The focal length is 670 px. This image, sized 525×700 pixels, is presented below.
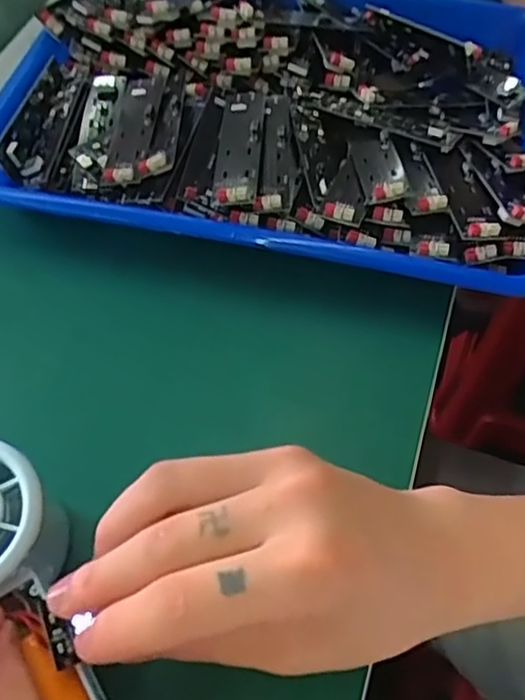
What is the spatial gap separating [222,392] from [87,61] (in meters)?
0.231

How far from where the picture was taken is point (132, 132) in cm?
38.4

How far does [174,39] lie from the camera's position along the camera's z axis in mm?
417

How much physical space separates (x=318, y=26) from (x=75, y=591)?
0.365m

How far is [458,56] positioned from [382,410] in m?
0.227

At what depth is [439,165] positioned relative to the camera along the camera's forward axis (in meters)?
0.366

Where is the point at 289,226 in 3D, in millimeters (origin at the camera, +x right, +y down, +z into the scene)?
(14, -66, 351)

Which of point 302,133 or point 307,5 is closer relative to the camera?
point 302,133

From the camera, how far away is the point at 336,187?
1.181 feet

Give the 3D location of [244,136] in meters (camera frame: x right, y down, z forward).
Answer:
(-0.010, -0.119, 0.369)

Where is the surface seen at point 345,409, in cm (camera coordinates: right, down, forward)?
(4.9, 3.6, 39.4)

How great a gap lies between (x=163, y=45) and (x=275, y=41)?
0.073 metres

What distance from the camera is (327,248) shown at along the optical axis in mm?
335

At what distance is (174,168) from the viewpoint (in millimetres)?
369

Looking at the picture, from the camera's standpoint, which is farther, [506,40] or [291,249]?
[506,40]

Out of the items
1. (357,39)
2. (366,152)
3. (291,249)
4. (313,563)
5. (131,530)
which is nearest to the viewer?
(313,563)

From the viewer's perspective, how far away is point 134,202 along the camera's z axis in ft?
1.189

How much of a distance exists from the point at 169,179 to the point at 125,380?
121 mm

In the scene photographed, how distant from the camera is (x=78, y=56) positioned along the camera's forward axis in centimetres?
43.1

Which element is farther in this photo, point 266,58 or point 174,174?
point 266,58

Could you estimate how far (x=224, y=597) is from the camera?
0.195m

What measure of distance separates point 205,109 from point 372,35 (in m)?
0.136

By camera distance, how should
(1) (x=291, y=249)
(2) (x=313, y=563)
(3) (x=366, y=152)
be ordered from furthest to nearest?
(3) (x=366, y=152) > (1) (x=291, y=249) > (2) (x=313, y=563)
